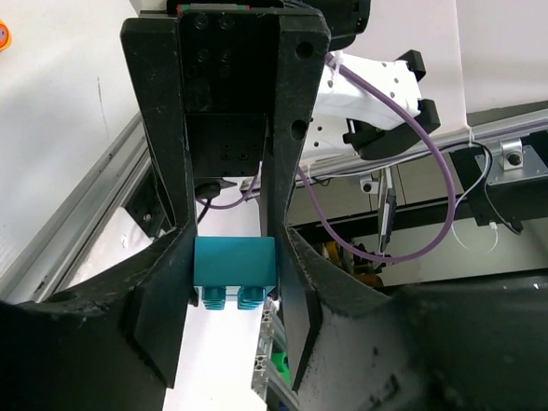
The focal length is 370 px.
The distance separating the cyan-blue lego located at x=234, y=267 from the fingertips is 1.5 cm.
